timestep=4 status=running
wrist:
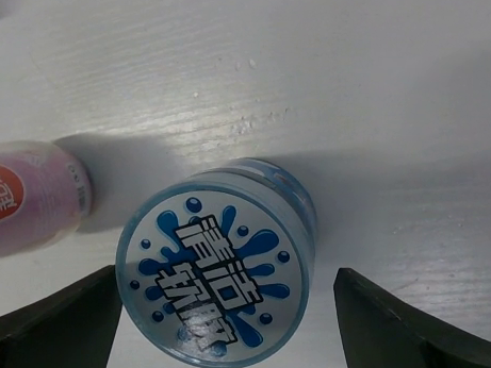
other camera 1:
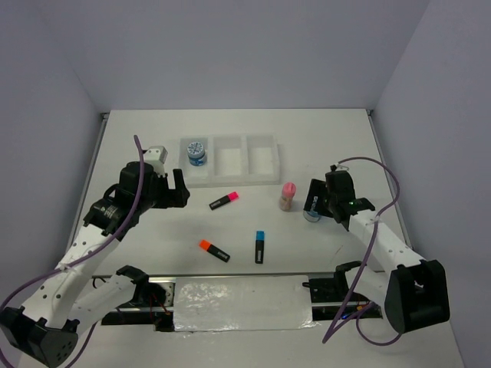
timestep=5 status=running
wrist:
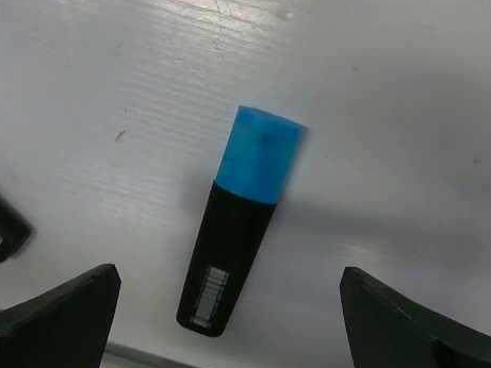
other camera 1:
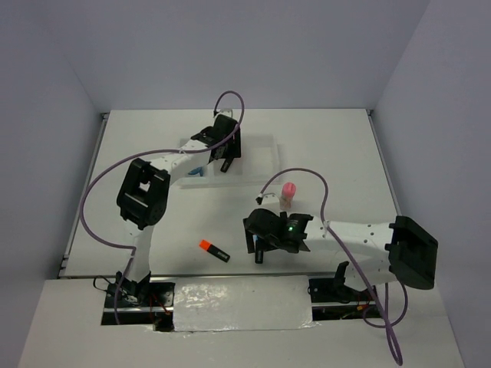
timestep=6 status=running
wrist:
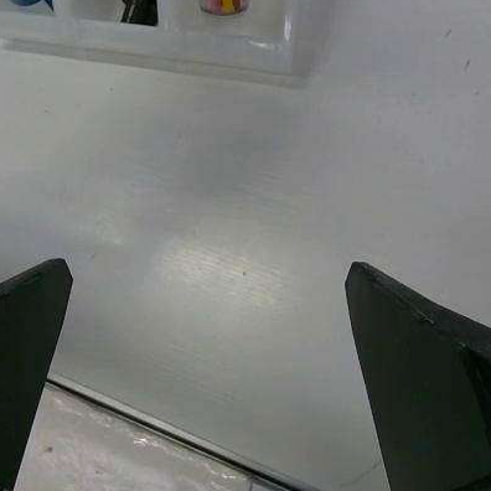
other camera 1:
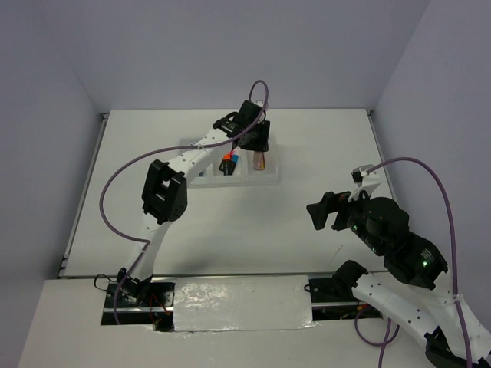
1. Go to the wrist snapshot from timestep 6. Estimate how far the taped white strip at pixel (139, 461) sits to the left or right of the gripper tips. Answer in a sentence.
Taken left-right from the claw, the taped white strip at pixel (139, 461) is located 63 mm to the left.
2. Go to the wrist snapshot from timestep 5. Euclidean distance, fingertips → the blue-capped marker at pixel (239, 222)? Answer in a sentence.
The separation between the fingertips and the blue-capped marker at pixel (239, 222) measures 29 mm.
